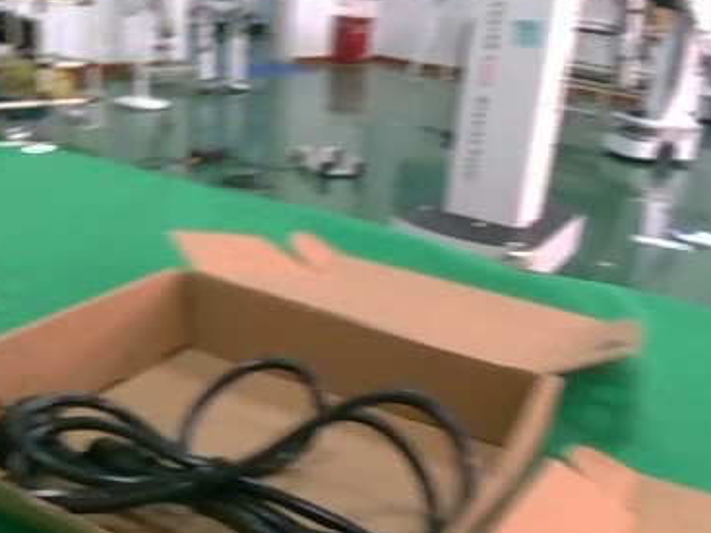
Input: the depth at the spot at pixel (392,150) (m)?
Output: 4.92
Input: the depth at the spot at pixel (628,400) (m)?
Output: 0.48
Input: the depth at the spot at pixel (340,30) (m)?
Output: 7.08
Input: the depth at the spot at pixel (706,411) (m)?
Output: 0.48
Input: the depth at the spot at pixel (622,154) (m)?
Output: 5.14
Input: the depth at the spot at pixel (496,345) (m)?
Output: 0.47
